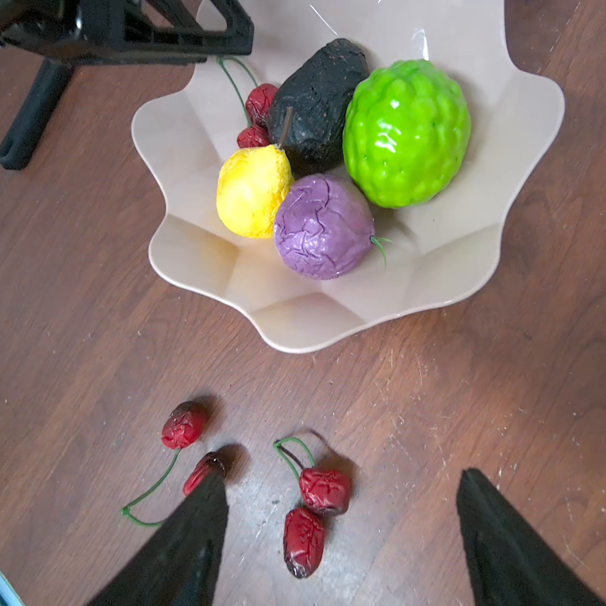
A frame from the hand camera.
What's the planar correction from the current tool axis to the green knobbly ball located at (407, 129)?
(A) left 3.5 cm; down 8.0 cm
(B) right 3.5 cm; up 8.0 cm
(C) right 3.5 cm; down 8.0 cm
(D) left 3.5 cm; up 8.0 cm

(B)

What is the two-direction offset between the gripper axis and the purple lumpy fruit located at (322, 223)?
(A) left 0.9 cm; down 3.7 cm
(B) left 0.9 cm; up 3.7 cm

(B)

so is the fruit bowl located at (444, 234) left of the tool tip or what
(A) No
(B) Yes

(A)

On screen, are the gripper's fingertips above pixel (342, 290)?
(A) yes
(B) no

(B)

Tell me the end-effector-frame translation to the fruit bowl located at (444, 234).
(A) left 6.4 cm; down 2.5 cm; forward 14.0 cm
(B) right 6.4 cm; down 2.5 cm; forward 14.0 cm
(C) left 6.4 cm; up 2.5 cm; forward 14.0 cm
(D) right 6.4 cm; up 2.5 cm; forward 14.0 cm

(D)

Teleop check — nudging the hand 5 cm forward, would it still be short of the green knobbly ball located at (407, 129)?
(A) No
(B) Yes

(B)

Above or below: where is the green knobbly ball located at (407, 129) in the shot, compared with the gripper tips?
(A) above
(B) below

(A)

